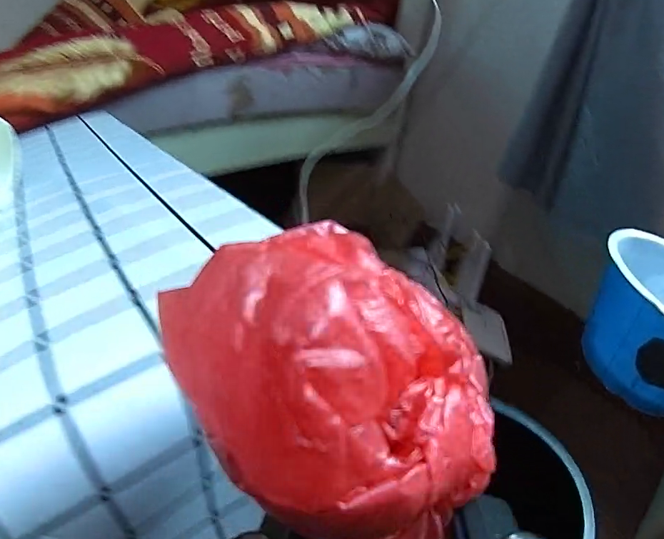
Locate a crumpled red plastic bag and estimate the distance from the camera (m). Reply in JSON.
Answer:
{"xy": [331, 375], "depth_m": 0.066}

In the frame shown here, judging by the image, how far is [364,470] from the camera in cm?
6.2

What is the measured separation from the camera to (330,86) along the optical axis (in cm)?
85.6

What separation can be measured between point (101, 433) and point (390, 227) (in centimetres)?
89.1

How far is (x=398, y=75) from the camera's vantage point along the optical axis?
0.951 m

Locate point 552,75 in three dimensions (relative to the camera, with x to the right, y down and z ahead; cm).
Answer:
(34.6, -34.1, 61.0)

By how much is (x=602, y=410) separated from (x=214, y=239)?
0.828 metres

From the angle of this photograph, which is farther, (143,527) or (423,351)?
(143,527)

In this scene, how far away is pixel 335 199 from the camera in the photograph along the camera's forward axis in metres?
1.064

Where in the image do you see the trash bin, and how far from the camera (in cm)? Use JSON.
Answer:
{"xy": [568, 494], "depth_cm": 32.3}

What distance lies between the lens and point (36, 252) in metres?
0.213

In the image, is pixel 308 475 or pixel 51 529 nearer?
pixel 308 475

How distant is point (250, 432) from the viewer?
0.066 meters

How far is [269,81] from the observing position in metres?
0.761

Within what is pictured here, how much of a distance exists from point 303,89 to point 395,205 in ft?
1.116

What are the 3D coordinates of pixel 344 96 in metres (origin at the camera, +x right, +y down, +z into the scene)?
(0.018, -0.376, 0.895)

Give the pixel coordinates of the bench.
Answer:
(6, 378)

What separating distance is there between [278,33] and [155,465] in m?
0.780

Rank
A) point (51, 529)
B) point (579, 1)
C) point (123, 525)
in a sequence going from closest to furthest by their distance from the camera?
1. point (51, 529)
2. point (123, 525)
3. point (579, 1)

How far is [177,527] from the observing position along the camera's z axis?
18.1 centimetres
